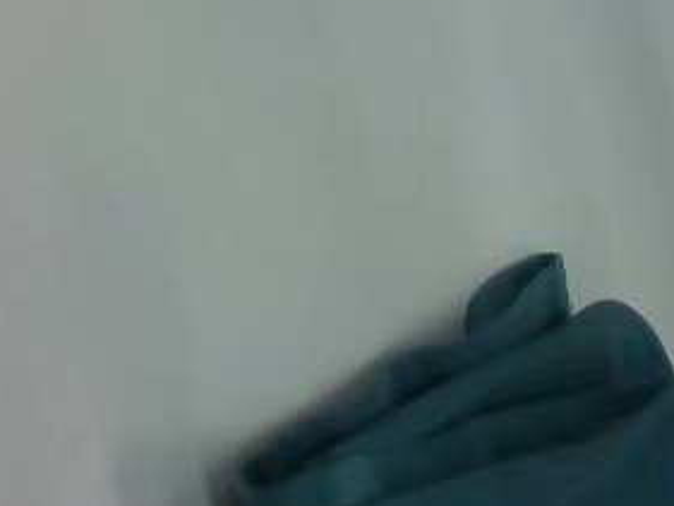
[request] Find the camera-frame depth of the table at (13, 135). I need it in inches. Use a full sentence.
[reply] The distance from the camera to the table at (13, 135) is 13 inches.
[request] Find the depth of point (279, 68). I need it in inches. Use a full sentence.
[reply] The distance from the camera to point (279, 68) is 17 inches.
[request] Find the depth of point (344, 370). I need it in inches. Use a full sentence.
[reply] The distance from the camera to point (344, 370) is 16 inches.
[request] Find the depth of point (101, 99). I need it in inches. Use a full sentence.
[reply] The distance from the camera to point (101, 99) is 14 inches.
